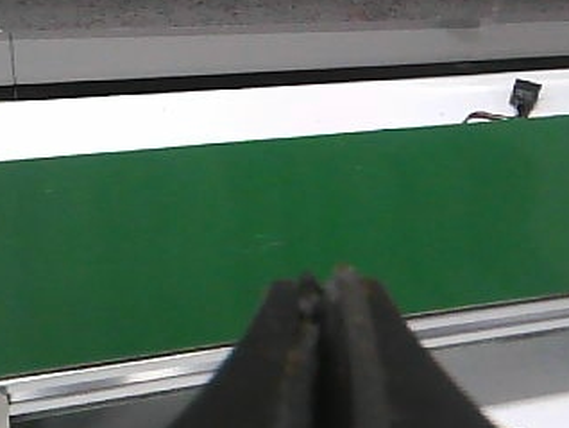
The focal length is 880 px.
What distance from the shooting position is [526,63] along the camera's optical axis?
2.473ft

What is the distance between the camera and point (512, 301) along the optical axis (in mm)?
425

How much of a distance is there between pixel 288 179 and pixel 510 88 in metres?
0.315

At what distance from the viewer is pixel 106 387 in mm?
382

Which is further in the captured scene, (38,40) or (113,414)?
(38,40)

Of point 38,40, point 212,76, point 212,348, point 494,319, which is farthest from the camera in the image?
point 212,76

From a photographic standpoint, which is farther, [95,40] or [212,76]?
[212,76]

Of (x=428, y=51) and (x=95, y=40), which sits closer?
(x=95, y=40)

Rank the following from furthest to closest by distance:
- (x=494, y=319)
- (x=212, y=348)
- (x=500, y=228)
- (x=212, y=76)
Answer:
(x=212, y=76) > (x=500, y=228) > (x=494, y=319) > (x=212, y=348)

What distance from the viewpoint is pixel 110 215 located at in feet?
1.476

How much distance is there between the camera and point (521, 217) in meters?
0.478

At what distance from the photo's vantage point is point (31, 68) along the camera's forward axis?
65.2cm

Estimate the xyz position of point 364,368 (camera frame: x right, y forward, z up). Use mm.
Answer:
(8, 89, -15)

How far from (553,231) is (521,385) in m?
0.085

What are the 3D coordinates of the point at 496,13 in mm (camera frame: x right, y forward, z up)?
(173, 704, 163)

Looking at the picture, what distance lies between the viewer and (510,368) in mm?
492

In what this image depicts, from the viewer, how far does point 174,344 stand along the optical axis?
38.7 centimetres

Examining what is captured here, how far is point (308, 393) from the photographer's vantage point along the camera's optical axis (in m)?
0.085

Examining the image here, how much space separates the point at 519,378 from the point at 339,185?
0.144 meters

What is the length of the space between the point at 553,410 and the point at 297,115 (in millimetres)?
295

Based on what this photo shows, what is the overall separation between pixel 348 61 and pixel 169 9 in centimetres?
15.7

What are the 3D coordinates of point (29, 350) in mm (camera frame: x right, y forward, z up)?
(-105, 379, -56)

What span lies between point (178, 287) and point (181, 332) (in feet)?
0.091
